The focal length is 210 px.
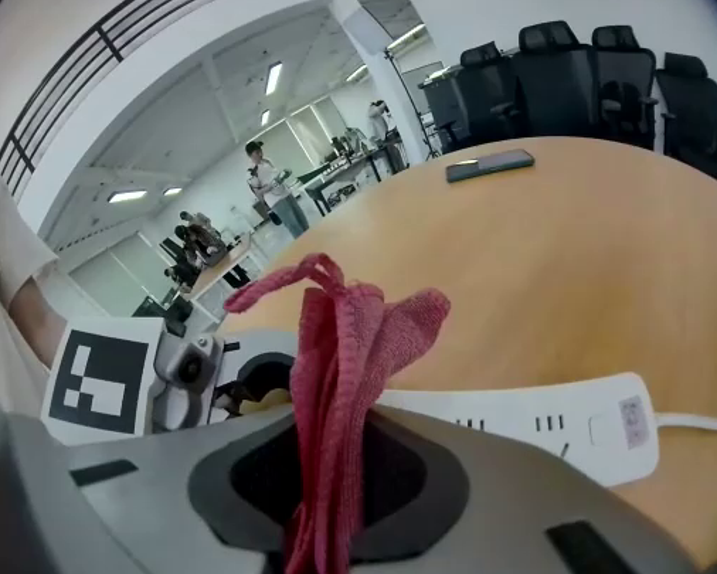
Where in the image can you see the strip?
(522, 424)

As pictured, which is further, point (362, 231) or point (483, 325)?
point (362, 231)

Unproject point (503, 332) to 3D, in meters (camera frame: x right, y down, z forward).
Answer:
(0.117, 0.035, 0.156)

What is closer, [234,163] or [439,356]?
[439,356]

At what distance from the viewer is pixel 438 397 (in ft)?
0.47

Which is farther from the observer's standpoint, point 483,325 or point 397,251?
point 397,251

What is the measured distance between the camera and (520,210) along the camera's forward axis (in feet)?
0.81

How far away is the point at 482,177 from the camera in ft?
1.14

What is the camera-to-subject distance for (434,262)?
250mm

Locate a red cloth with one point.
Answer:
(337, 336)

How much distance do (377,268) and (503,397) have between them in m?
0.21

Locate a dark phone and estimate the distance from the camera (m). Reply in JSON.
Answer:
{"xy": [492, 166], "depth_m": 0.341}

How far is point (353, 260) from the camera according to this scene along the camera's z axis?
0.34 meters

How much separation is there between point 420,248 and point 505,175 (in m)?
0.23

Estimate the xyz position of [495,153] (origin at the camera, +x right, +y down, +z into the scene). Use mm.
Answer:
(287, -273, 375)

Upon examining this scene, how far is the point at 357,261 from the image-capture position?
0.33 meters

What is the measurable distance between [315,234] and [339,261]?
0.623 feet

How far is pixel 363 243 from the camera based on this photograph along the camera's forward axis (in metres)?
0.36

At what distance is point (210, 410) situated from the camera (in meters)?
0.11

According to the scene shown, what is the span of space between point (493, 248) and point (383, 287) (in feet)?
0.44
